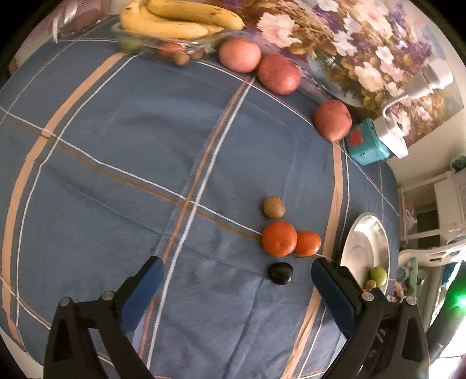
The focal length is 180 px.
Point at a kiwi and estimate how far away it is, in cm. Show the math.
Pixel: (274, 207)
Edge pixels: (262, 208), (285, 208)
Apparent size = 285 − 262 = 23 px
Real size ≈ 2.6 cm
Depth = focal length × real size / apparent size = 180 × 2.6 / 23 = 20.3 cm
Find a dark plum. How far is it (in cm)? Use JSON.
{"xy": [280, 273], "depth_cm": 18.8}
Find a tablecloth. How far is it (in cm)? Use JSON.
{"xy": [116, 175], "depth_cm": 15.5}
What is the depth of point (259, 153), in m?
0.225
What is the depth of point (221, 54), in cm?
22.2
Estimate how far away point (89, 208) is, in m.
0.137
